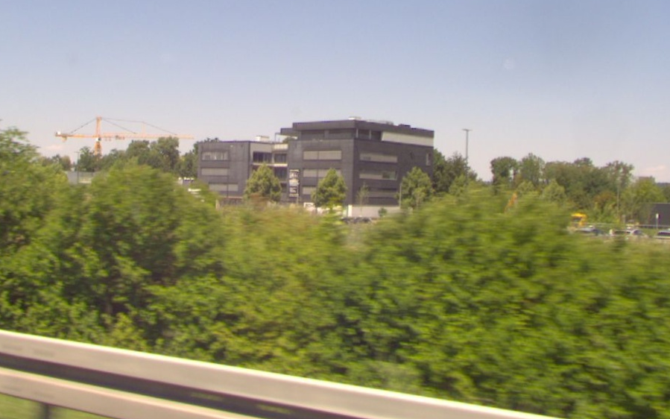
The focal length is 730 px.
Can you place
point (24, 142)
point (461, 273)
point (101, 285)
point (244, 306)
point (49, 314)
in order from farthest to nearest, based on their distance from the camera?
point (24, 142)
point (49, 314)
point (101, 285)
point (244, 306)
point (461, 273)

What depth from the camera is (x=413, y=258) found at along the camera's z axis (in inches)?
577

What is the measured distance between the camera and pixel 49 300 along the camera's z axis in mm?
17111

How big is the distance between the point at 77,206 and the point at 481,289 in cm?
891

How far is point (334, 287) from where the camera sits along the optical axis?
14.6 meters

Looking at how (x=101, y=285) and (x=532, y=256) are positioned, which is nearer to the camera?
(x=532, y=256)

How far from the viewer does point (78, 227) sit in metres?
16.6

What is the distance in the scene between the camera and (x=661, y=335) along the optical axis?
40.8ft

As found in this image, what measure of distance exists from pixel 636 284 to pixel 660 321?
0.62 meters

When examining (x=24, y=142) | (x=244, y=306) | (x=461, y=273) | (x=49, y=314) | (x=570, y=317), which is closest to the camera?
(x=570, y=317)

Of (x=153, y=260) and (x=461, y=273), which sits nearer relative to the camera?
(x=461, y=273)

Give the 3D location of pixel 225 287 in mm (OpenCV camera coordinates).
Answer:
(-2369, 1605, 15597)

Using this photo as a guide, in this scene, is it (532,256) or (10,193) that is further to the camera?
(10,193)

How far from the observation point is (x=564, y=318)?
12.7 meters

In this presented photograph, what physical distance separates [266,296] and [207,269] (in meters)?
2.00

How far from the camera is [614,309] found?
12426 millimetres

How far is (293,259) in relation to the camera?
1531 cm

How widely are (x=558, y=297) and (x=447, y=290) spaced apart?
186 centimetres

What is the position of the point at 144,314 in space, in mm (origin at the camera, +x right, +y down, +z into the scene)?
(-4339, 2297, 16255)

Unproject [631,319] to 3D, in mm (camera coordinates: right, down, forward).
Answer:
(4567, 1634, 12287)

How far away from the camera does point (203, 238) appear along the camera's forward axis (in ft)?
52.5

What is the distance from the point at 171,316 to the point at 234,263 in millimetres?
1824

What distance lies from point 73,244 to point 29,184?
4.91 meters
